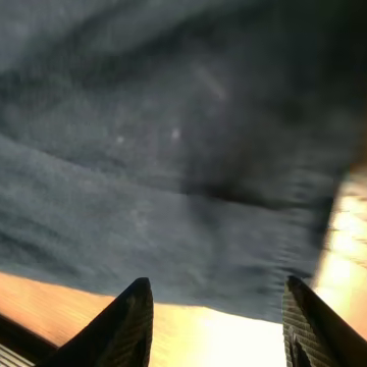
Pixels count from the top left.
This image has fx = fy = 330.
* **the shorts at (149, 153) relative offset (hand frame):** Left by 2.8 cm, then up by 2.5 cm, then forward by 5.8 cm
